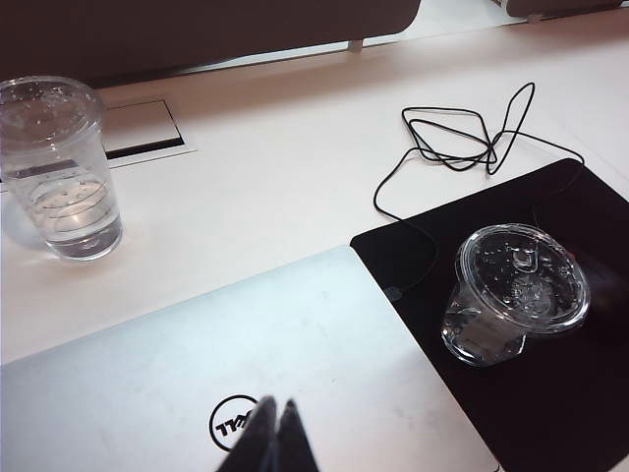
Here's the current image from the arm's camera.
Query: If someone said the cup is to the right of the round Dell logo in this photo, would they be right?
Result: no
Query: If the camera were pointing due south, would the round Dell logo be east or west of the cup?
Result: west
Query: If a pan meant to centre the laptop went the wrong way, which edge of the view would the laptop drift toward, right or left?
Result: left
